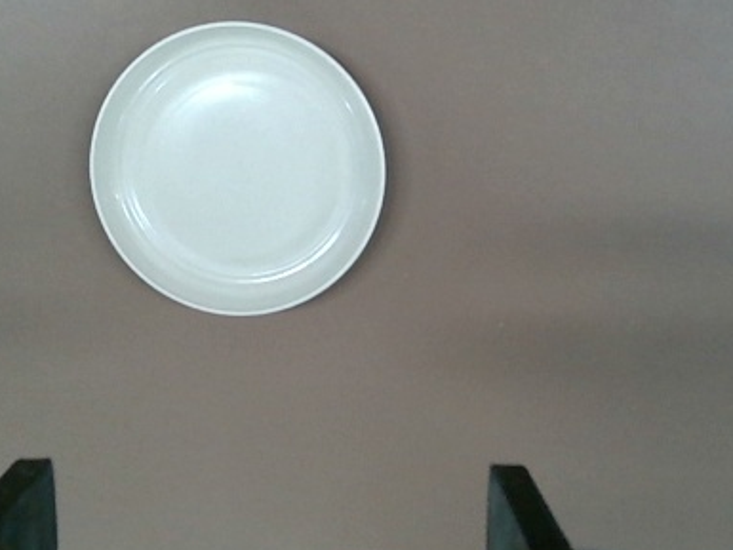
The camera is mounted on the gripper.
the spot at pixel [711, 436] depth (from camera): 565 millimeters
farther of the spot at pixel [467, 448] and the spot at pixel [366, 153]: the spot at pixel [467, 448]
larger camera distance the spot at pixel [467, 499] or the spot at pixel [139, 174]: the spot at pixel [467, 499]
